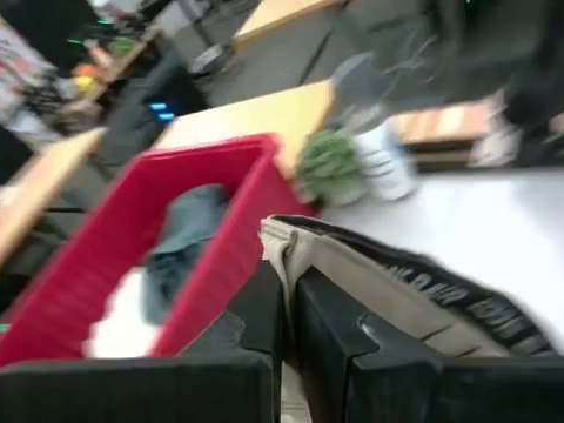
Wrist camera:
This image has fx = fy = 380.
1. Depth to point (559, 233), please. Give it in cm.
roughly 55.5 centimetres
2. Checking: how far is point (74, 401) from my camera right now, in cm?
roughly 3.4 centimetres
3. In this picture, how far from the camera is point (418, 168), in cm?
roughly 76.3 centimetres
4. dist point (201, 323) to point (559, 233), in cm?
roughly 51.0 centimetres
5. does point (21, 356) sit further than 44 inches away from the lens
no
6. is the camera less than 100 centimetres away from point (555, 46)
yes
